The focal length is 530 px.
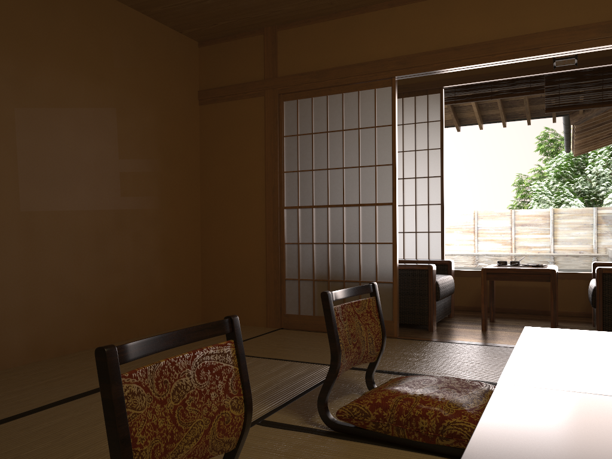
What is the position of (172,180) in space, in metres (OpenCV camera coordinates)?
(-1.11, -0.50, 4.41)

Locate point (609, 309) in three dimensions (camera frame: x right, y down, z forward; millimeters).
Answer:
(2080, 473, 3626)

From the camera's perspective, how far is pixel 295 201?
8281 millimetres

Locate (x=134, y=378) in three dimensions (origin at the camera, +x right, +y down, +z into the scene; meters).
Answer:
(-0.36, 0.29, 1.13)

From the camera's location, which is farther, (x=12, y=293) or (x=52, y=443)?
(x=12, y=293)

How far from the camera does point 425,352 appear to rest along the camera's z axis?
345 centimetres

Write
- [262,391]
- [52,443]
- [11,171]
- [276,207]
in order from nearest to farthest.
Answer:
[52,443] < [262,391] < [11,171] < [276,207]

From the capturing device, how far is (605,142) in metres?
8.96

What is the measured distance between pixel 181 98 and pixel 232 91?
1.43 ft

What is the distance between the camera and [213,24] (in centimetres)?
433

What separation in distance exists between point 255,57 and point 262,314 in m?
2.17

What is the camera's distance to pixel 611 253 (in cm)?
889

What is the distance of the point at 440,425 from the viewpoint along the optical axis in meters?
1.82

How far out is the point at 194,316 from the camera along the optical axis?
4660mm

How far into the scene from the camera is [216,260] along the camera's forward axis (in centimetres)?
467

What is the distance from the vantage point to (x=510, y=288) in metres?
5.16

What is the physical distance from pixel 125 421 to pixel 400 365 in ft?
7.44

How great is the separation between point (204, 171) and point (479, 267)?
12.7 ft

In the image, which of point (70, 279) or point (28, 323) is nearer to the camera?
point (28, 323)

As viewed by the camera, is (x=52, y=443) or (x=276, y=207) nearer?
(x=52, y=443)

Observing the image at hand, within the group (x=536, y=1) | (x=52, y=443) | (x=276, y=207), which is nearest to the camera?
(x=52, y=443)

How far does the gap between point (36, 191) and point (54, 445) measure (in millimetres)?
1856

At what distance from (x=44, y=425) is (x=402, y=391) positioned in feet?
4.77
